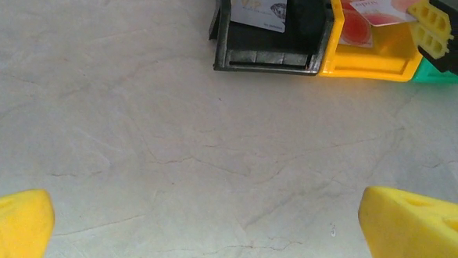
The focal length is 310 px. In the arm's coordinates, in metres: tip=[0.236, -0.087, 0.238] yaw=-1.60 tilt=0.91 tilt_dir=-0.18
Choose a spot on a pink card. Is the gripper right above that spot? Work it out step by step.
Pink card: at (384, 11)
Spot straight below the gripper: (160, 223)
Offset right in the picture ≈ 0.197 m
Offset up in the picture ≈ 0.185 m
Picture right, in the arm's axes = (cos(yaw), sin(yaw)) = (cos(-1.60), sin(-1.60)) = (-0.029, -1.000)
Picture up, in the arm's axes = (-sin(yaw), cos(yaw)) = (1.000, -0.029)
Move = offset right × picture right + offset up × picture up = 0.197 × (-0.029, -1.000) + 0.185 × (1.000, -0.029) = (0.179, -0.202) m
Target = tip + move = (0.236, -0.087) + (0.179, -0.202) = (0.415, -0.289) m
Distance to move = √(0.179² + (-0.202)²) = 0.270 m
Lined up (within 0.02 m)? 0.270 ≥ 0.02, so no
